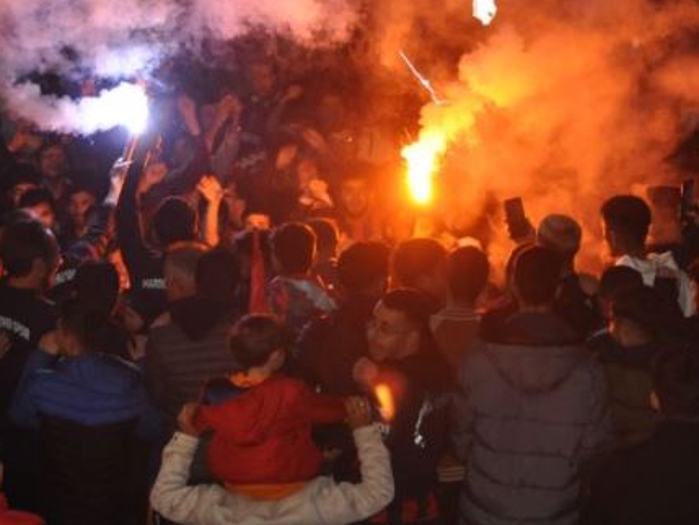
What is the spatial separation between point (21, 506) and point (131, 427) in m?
0.67

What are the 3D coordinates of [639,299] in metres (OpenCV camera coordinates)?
(1.19, 0.15, 6.32)

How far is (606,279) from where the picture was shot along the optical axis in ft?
22.6

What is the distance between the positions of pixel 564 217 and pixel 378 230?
14.9 ft

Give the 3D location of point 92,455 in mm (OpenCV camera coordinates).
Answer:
(-1053, 790, 6400)

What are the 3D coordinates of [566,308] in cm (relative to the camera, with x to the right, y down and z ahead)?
(102, 22, 729)

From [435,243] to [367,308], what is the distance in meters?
0.58

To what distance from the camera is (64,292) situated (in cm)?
775

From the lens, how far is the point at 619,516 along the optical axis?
5.43m

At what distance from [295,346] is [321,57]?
799cm

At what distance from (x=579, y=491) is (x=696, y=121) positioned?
8.30m

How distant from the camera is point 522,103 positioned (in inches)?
491

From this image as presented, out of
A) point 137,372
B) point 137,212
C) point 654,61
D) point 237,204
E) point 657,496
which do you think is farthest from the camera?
point 654,61

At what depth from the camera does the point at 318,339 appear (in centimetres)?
679

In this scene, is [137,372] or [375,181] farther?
[375,181]

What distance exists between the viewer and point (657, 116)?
13533 millimetres

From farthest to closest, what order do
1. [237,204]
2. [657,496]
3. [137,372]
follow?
[237,204], [137,372], [657,496]

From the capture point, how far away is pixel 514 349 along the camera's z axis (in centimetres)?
608

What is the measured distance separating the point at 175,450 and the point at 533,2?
9.84m

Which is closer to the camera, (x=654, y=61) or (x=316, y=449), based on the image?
(x=316, y=449)

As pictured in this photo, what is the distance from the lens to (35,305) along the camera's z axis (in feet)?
23.1

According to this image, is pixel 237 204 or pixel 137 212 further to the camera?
pixel 237 204

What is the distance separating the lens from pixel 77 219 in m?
11.0
